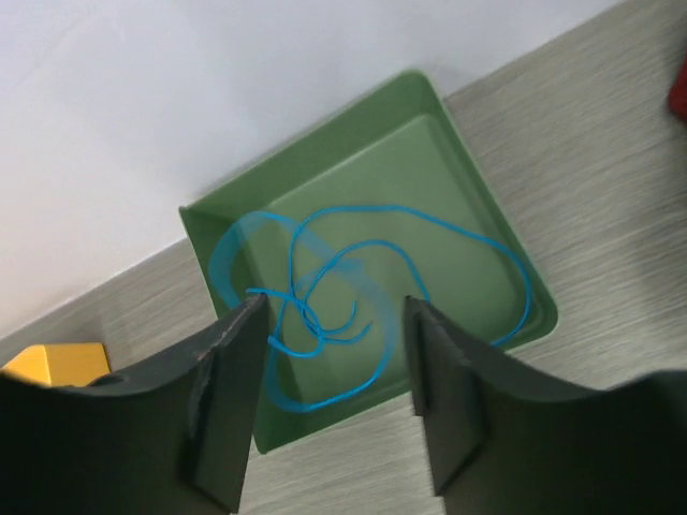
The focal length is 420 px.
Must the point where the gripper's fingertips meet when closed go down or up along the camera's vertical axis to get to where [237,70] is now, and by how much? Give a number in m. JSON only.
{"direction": "up", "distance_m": 0.117}

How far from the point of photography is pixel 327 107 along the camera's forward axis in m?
0.28

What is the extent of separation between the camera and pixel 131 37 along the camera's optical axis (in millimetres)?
183

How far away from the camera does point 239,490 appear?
0.11m

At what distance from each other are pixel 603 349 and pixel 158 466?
0.27 metres

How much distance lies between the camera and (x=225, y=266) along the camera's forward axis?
322mm

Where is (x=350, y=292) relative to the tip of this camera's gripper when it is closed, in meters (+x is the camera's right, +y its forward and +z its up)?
(0.007, 0.170, -0.009)

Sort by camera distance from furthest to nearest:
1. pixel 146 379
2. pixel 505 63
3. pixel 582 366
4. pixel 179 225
pixel 179 225, pixel 505 63, pixel 582 366, pixel 146 379

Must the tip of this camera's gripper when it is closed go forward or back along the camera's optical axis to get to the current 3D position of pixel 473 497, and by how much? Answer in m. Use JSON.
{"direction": "back", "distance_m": 0.069}

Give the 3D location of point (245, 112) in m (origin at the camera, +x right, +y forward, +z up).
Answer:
(-0.061, 0.255, 0.088)

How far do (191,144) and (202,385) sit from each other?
8.62 inches

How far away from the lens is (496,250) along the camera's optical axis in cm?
28.7

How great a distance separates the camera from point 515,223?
0.29 metres

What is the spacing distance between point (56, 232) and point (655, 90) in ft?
1.38

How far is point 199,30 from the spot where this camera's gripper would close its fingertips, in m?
0.14

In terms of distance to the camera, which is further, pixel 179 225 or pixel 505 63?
pixel 179 225

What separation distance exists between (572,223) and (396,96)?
5.68 inches

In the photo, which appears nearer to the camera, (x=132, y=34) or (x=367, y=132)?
(x=132, y=34)

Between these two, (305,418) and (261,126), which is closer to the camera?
(261,126)

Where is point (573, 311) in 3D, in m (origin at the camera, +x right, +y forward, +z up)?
(0.146, 0.267, -0.035)

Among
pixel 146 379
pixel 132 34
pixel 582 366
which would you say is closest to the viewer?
pixel 146 379

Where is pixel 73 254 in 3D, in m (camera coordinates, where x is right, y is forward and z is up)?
(-0.223, 0.341, 0.002)

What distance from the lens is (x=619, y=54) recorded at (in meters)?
0.28

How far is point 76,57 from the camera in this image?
7.17 inches

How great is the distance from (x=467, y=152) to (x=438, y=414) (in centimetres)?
17.9

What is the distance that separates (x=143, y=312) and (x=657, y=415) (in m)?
0.41

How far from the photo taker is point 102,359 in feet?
1.28
